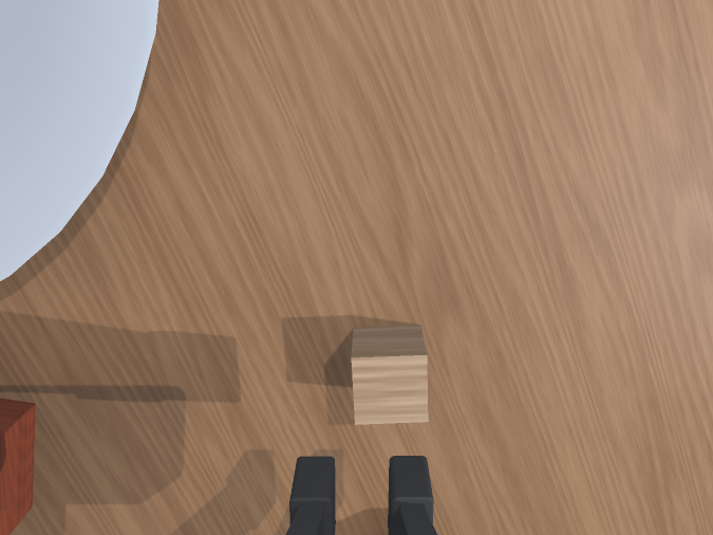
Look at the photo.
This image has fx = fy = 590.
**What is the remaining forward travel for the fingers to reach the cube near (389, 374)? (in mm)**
Roughly 32 mm ahead of the tips.

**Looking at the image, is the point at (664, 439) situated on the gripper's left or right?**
It's right for the point at (664, 439).

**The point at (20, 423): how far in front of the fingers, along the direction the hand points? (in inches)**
About 1.8 in.

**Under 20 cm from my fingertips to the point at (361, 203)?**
yep

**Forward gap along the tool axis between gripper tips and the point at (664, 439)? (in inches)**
Still 2.1 in.

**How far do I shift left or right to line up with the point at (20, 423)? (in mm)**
Roughly 115 mm left.

